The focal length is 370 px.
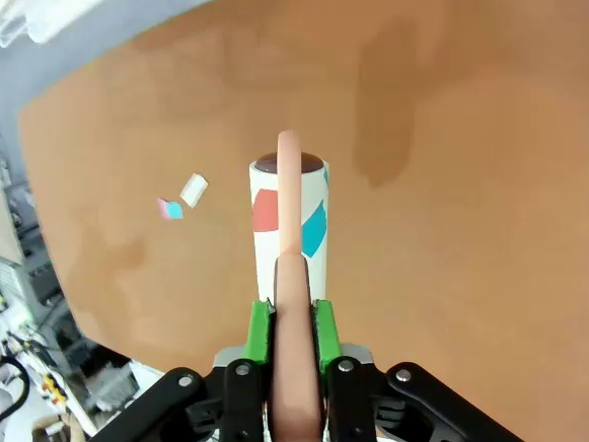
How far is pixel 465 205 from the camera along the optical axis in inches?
12.16

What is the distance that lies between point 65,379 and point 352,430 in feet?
6.573

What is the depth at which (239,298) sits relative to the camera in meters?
0.485

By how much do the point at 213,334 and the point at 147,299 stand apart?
0.489 ft

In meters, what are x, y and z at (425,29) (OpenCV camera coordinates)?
(0.111, -0.165, 0.272)

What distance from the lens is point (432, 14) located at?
264 mm

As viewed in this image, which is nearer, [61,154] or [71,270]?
[61,154]

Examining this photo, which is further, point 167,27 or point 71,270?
point 71,270

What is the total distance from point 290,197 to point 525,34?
0.800 ft

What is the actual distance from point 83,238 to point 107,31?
1458 mm

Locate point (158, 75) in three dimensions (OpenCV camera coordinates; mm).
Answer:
(-174, -187, 423)

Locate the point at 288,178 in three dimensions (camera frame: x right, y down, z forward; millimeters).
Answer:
(-3, -22, 187)

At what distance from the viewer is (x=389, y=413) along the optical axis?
0.102m

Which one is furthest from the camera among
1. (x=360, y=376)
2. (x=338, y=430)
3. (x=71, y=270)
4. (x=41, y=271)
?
(x=41, y=271)

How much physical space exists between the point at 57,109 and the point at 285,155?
598 millimetres

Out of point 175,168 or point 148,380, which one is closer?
point 175,168

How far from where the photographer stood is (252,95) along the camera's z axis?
0.374 metres

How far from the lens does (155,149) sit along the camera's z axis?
0.469 metres

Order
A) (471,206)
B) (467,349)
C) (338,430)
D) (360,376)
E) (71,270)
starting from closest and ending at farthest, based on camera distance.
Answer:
(338,430)
(360,376)
(471,206)
(467,349)
(71,270)

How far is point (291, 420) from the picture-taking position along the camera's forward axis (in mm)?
104

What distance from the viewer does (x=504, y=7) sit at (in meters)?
0.233

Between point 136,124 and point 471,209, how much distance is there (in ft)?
1.426

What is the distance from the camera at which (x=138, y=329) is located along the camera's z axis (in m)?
0.658
